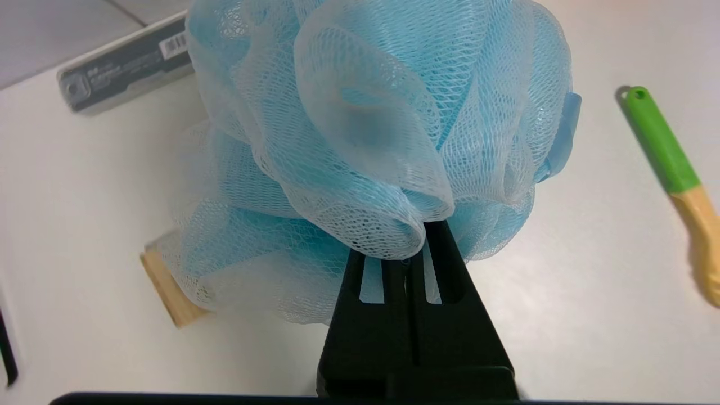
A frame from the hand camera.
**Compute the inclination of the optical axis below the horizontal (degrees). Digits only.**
86

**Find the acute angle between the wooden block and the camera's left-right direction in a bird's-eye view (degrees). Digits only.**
52

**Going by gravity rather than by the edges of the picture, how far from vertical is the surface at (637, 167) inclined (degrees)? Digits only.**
90

